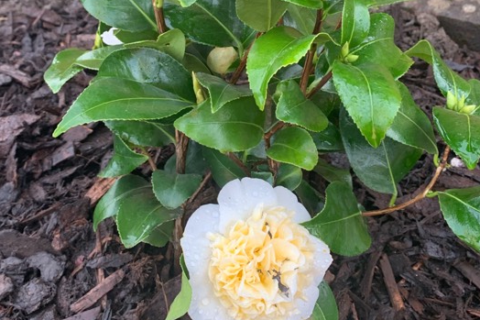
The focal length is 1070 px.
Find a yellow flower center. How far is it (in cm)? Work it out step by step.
Location: (261, 265)
Edge pixels: (235, 319), (287, 210)
Apparent span = sqrt((287 - 235)^2 + (319 - 210)^2) = 121 px
True span: about 6.6 cm
Depth = focal length * true span / apparent span = 1070 * 6.6 / 121 = 58.4 cm
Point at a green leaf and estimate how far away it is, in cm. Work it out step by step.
Location: (119, 103)
Edge pixels: (68, 110), (189, 101)
Apparent span = sqrt((189 - 68)^2 + (110 - 101)^2) = 121 px
True span: about 6.8 cm
Depth = focal length * true span / apparent span = 1070 * 6.8 / 121 = 60.1 cm
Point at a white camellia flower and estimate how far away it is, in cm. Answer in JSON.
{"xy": [252, 264], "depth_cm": 58.4}
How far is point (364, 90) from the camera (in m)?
0.535
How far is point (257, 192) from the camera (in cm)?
60.7
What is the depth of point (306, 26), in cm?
60.9
